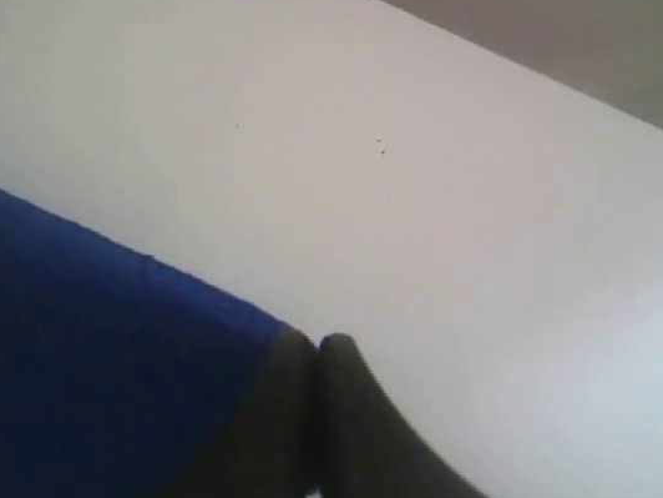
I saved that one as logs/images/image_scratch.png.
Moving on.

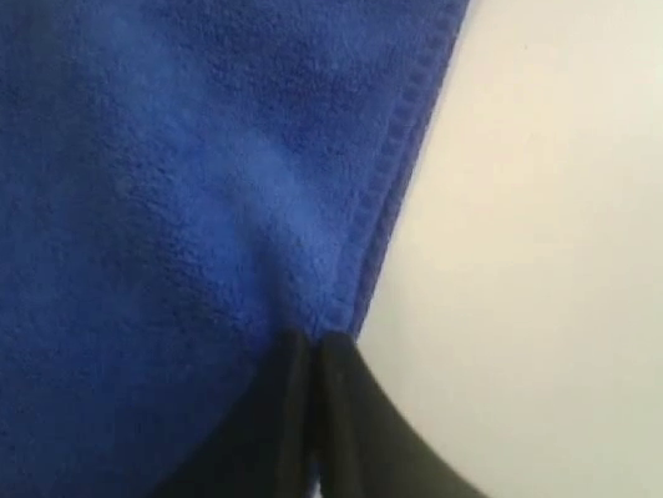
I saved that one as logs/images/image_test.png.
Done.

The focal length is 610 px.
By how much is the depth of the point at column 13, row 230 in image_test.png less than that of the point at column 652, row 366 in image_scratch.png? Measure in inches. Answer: 3.7 in
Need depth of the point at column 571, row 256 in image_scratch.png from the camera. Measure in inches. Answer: roughly 10.0 in
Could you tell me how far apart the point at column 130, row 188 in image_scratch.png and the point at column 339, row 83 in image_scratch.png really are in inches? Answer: roughly 4.1 in
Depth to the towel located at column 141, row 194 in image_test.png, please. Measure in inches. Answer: roughly 5.5 in
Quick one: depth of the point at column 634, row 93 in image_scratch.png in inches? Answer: roughly 11.8 in
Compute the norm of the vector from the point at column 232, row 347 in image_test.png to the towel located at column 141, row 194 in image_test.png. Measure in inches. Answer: roughly 1.6 in
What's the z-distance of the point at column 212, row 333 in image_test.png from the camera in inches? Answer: roughly 5.3 in
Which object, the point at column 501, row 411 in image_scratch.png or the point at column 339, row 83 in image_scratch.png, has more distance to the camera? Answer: the point at column 339, row 83 in image_scratch.png
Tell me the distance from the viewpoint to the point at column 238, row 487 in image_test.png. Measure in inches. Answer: roughly 2.7 in
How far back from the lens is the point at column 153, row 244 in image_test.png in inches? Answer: roughly 5.4 in
